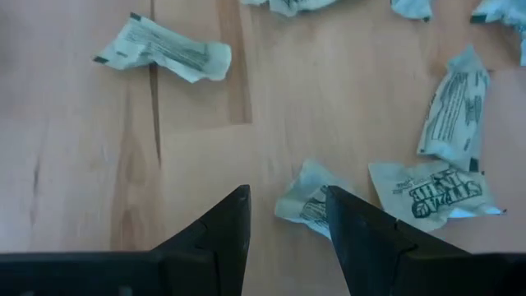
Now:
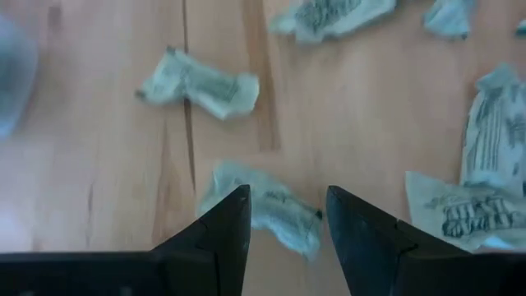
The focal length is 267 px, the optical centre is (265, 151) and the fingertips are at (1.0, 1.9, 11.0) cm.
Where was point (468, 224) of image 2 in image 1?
[433, 202]
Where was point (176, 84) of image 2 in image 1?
[141, 51]
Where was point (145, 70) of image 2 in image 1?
[105, 36]
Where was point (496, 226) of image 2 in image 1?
[456, 198]
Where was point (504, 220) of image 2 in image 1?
[462, 191]
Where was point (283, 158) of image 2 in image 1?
[255, 130]
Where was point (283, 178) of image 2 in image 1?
[254, 152]
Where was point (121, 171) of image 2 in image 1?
[75, 143]
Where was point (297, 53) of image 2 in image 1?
[271, 25]
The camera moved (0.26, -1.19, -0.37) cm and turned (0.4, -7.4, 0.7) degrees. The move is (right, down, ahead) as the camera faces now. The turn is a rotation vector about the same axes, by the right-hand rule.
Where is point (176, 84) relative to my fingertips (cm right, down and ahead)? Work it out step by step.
Same point in image 1: (141, 51)
Lens distortion: small
Corrected for the turn = (141, 51) rotated by (-0.4, 7.4, -0.7) degrees = (180, 59)
Shift in y = 59 - 84 = -25 px
Pixels from centre = 59 - 151 = -92 px
Depth = (focal length · move down - pixels from centre · move ahead) / shift = (267 · (-1.19) - (-92) · (-0.37)) / (-25) = (-317.73 - 34.04) / (-25) = -351.77 / (-25) = 14.1 cm
Right of the camera = (x - centre x) · depth / focal length = (176 - 265) · 14.1 / 267 = -4.7 cm
Down from the camera = (y - centre y) · depth / focal length = (84 - 151) · 14.1 / 267 = -3.5 cm
Offset = (right, down, depth) - fingertips = (-4.7, -3.5, 14.1) - (1.0, 1.9, 11.0) = (-5.7, -5.4, 3.1) cm
Between the fingers? no
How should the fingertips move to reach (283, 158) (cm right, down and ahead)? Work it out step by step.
Same point in image 1: (255, 130)
Lens distortion: small
Corrected for the turn = (255, 130) rotated by (-0.4, 7.4, -0.7) degrees = (289, 132)
Shift in y = 132 - 158 = -26 px
Pixels from centre = 132 - 151 = -19 px
Depth = (focal length · move down - pixels from centre · move ahead) / shift = (267 · (-1.19) - (-19) · (-0.37)) / (-26) = (-317.73 - 7.03) / (-26) = -324.76 / (-26) = 12.5 cm
Right of the camera = (x - centre x) · depth / focal length = (283 - 265) · 12.5 / 267 = 0.8 cm
Down from the camera = (y - centre y) · depth / focal length = (158 - 151) · 12.5 / 267 = 0.3 cm
Offset = (right, down, depth) - fingertips = (0.8, 0.3, 12.5) - (1.0, 1.9, 11.0) = (-0.2, -1.6, 1.5) cm
Between the fingers? no
